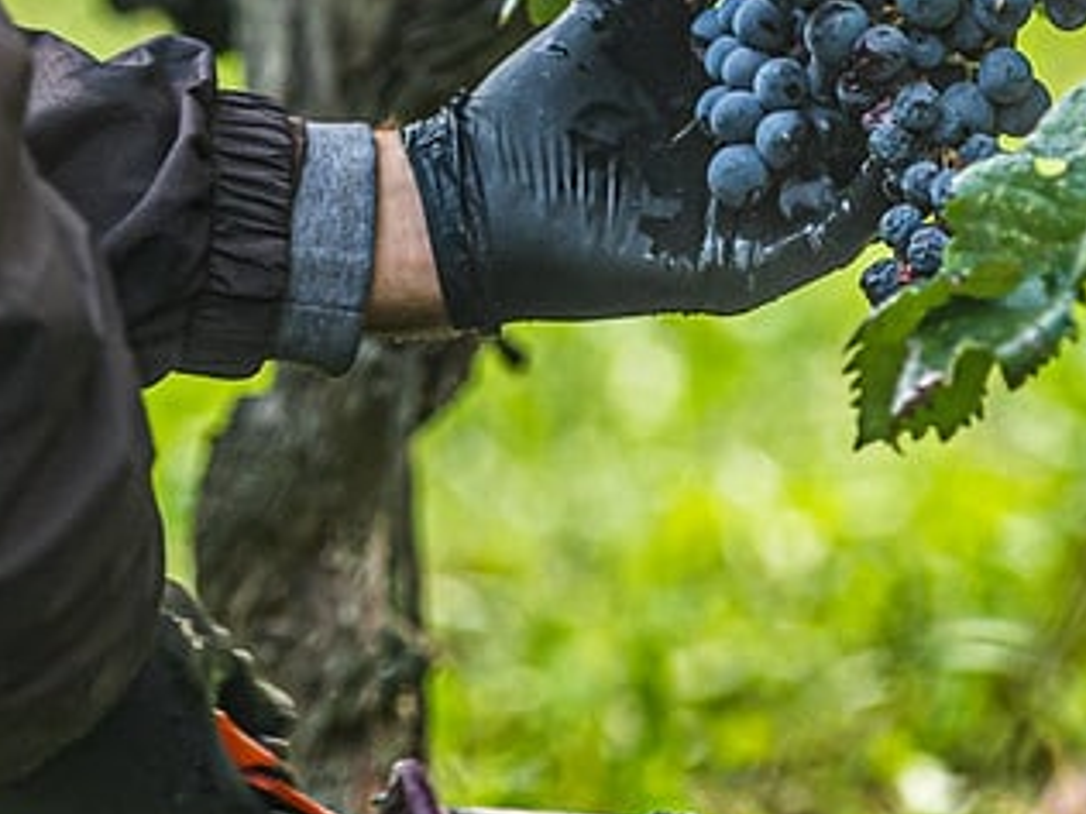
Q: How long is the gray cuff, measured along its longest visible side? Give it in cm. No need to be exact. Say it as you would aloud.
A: seven centimetres
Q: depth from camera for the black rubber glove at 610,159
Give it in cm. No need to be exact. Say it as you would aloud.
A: one hundred thirty-two centimetres
